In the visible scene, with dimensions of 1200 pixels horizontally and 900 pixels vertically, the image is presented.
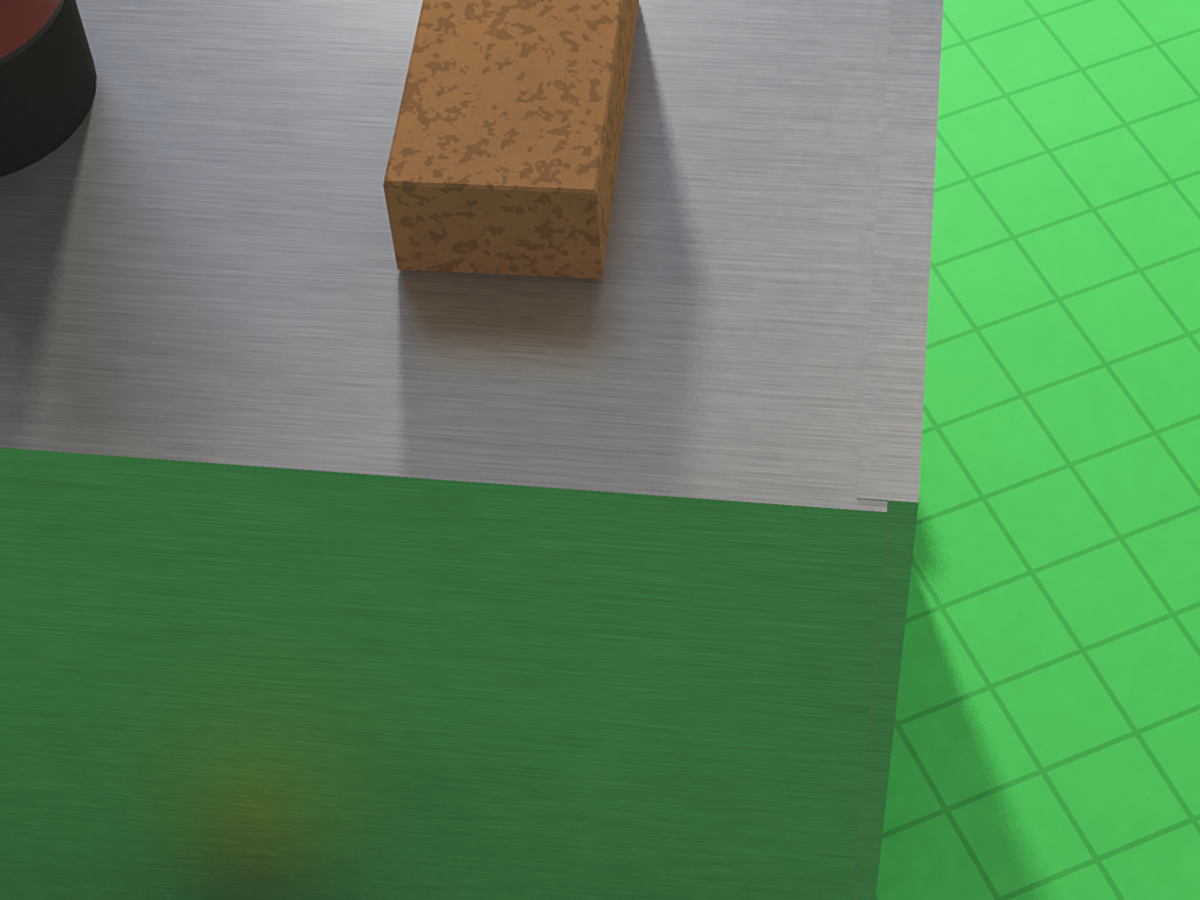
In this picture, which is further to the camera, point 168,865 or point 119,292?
point 168,865

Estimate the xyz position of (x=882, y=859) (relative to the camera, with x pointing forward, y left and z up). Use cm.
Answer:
(92.1, -11.2, -16.2)

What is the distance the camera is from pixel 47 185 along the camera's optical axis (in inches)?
27.18

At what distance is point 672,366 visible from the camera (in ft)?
2.09

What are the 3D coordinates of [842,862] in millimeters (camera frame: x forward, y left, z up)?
(761, -79, -135)

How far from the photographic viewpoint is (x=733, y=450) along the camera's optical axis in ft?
2.03

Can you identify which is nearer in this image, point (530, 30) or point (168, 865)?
point (530, 30)

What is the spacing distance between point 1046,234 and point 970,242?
3.7 centimetres

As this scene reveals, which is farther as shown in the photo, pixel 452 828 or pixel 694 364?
pixel 452 828

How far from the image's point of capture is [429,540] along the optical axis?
64.1 cm

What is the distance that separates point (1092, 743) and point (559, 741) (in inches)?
12.36

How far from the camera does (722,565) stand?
633 millimetres

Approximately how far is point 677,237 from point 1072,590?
1.290 ft

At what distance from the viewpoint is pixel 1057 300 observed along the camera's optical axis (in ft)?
3.59

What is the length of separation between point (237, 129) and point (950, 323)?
0.47m

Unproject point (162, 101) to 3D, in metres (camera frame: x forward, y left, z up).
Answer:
(0.710, 0.134, 0.107)

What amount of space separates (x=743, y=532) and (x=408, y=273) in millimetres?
125

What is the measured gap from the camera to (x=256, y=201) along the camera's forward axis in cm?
68.3

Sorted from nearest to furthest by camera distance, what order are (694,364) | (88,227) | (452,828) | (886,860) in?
(694,364) → (88,227) → (452,828) → (886,860)

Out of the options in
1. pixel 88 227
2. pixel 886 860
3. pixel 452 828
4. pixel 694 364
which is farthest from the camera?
pixel 886 860

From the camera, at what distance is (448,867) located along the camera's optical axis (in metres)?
0.80

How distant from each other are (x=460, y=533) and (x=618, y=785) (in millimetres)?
139

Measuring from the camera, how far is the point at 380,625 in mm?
679
